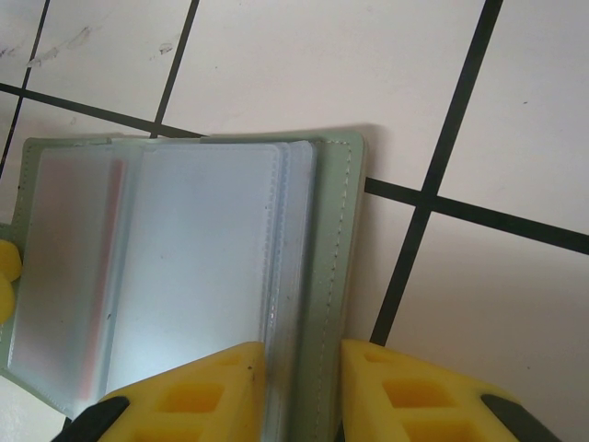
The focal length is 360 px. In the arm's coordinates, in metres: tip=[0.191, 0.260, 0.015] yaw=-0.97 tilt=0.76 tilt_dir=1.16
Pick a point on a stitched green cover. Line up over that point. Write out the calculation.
Stitched green cover: at (340, 147)
Going straight down, the gripper lands at: (302, 359)
Offset right in the picture ≈ 0.013 m
Offset up in the picture ≈ 0.054 m
Picture right, in the arm's axes = (cos(yaw), sin(yaw)) = (cos(-0.97), sin(-0.97)) = (0.565, -0.825)
Picture up, in the arm's axes = (-sin(yaw), cos(yaw)) = (0.825, 0.565)
Move = offset right × picture right + offset up × picture up = 0.013 × (0.565, -0.825) + 0.054 × (0.825, 0.565) = (0.052, 0.020) m
Target = tip + move = (0.191, 0.260) + (0.052, 0.020) = (0.243, 0.280) m
Distance to move = √(0.052² + 0.020²) = 0.056 m
Lined up before the move (within 0.02 m)? 0.056 ≥ 0.02, so no
